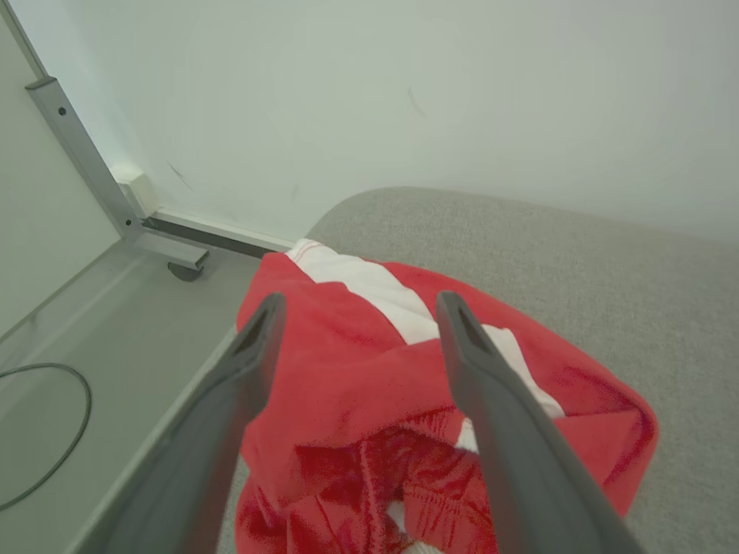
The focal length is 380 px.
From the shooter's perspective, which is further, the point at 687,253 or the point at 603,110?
the point at 603,110

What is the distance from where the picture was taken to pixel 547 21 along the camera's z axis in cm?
36.9

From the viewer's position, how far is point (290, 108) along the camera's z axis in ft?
1.68

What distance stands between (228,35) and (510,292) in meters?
0.47

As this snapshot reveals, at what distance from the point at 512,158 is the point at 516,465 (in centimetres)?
44.5

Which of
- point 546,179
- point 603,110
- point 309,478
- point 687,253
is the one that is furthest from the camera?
point 546,179

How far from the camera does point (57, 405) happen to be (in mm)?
612

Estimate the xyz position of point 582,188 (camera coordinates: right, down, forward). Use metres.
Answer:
(0.246, -0.103, 0.443)

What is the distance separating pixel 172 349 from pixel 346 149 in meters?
0.49

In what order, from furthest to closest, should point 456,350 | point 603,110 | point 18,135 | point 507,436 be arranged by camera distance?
1. point 18,135
2. point 603,110
3. point 456,350
4. point 507,436

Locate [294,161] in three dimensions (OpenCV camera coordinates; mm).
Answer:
(-111, -170, 557)

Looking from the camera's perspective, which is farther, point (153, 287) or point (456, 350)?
point (153, 287)

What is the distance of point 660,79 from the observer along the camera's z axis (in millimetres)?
363

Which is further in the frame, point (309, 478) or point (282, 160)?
point (282, 160)

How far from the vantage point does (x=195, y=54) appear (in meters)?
0.51

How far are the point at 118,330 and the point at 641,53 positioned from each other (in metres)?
0.91

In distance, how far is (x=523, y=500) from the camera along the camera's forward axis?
0.199 feet

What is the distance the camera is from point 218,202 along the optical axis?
661 millimetres

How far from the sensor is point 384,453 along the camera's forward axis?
0.17 m

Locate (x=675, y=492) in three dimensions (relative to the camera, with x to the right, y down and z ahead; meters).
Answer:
(0.156, 0.110, 0.184)

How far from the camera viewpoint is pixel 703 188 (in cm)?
40.0

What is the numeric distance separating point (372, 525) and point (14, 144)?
0.74 metres

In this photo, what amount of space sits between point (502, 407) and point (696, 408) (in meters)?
0.23
